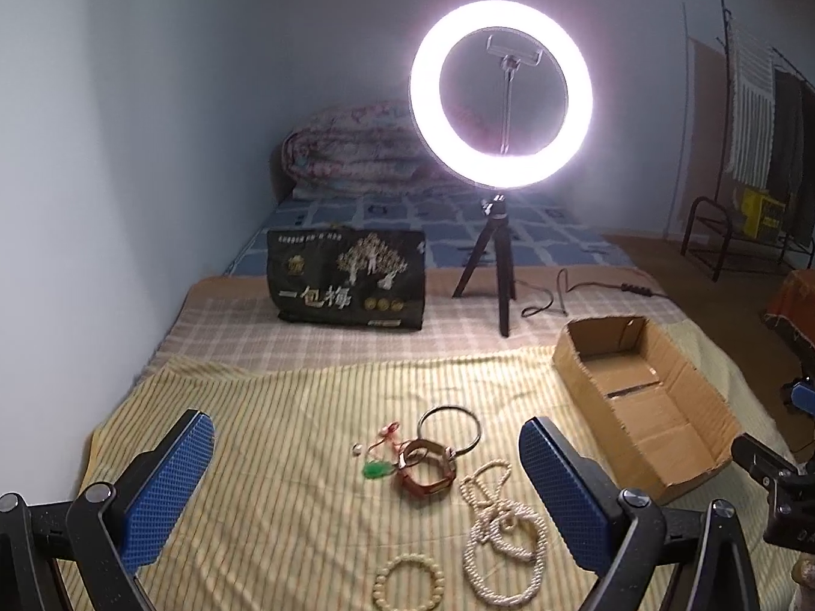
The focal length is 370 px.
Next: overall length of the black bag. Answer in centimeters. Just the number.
23.5

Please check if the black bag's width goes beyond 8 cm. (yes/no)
yes

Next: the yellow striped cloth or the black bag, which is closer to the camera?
yellow striped cloth

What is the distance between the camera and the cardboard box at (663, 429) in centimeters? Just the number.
32.6

